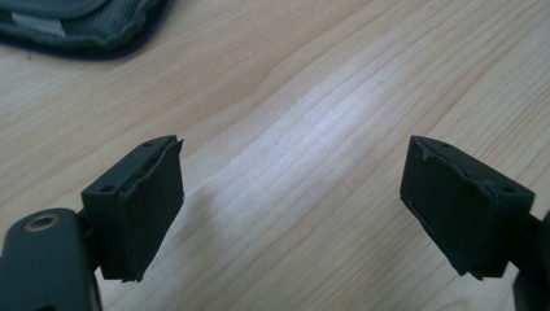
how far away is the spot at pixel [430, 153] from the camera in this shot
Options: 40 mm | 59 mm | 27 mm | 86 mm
86 mm
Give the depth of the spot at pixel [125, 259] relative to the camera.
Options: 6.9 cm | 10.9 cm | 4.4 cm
6.9 cm
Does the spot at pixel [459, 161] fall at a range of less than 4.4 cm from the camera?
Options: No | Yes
No
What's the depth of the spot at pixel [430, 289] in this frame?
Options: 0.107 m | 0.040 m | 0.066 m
0.107 m
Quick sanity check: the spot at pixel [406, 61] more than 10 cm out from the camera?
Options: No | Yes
Yes
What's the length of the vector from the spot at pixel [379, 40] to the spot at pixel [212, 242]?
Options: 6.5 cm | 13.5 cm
13.5 cm
